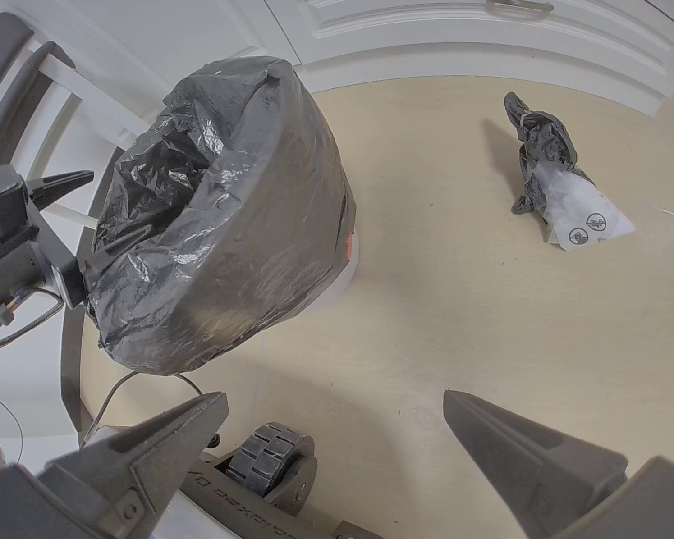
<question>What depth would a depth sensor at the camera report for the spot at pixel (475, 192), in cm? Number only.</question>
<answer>30.1</answer>
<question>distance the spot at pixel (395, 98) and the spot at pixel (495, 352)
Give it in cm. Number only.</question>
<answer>46.1</answer>
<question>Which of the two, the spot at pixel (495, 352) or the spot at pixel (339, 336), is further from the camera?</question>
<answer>spot at pixel (339, 336)</answer>
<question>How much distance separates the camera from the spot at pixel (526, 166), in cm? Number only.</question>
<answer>23.9</answer>
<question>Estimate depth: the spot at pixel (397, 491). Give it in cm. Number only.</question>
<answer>22.7</answer>
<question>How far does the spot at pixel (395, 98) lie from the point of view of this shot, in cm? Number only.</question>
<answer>38.9</answer>
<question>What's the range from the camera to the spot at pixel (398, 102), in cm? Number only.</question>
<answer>38.4</answer>
